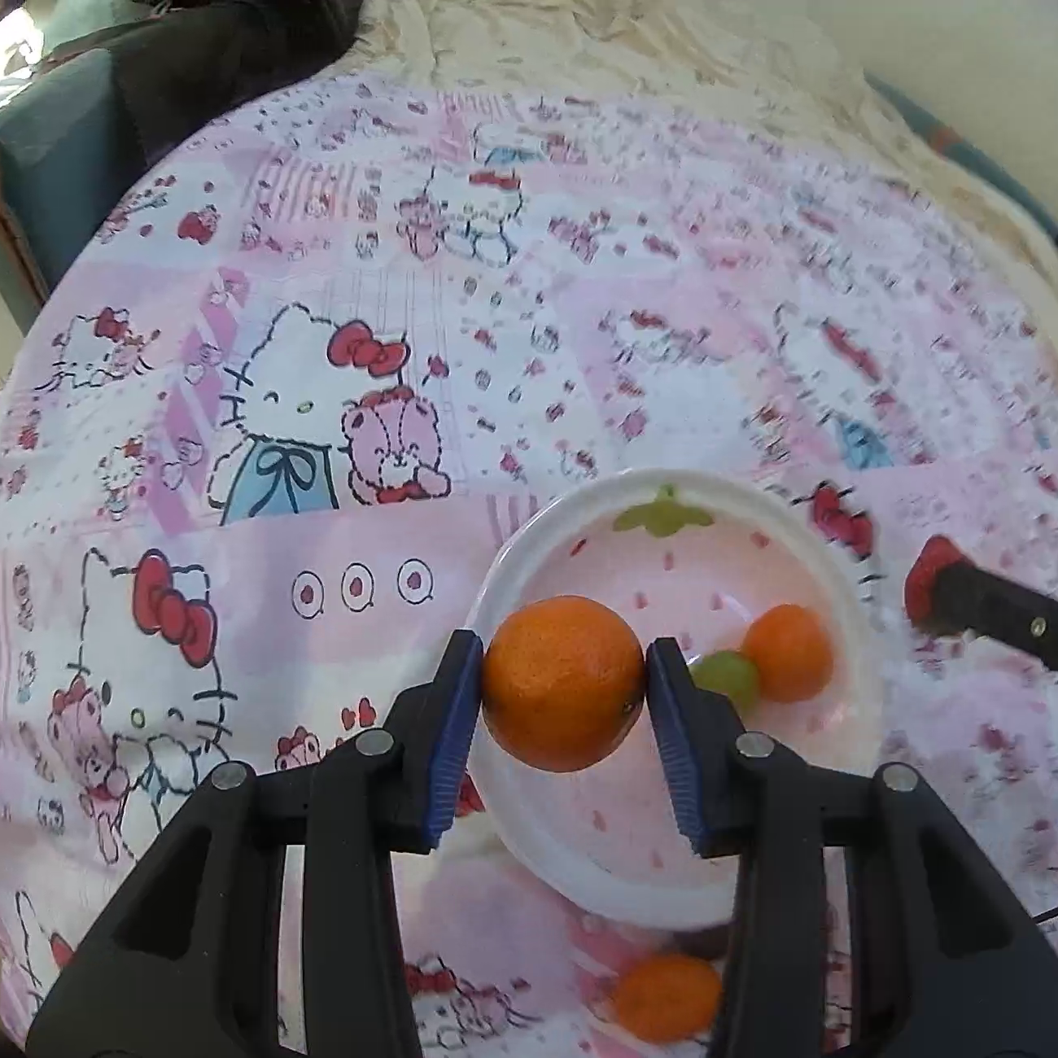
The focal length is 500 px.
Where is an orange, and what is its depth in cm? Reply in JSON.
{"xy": [564, 682], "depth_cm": 10.1}
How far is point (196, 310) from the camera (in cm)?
19.8
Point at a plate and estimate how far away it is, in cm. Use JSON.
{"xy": [845, 587], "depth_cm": 22.2}
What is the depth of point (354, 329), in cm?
23.5
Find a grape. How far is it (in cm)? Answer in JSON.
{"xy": [728, 676], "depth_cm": 18.6}
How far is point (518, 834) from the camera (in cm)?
14.7
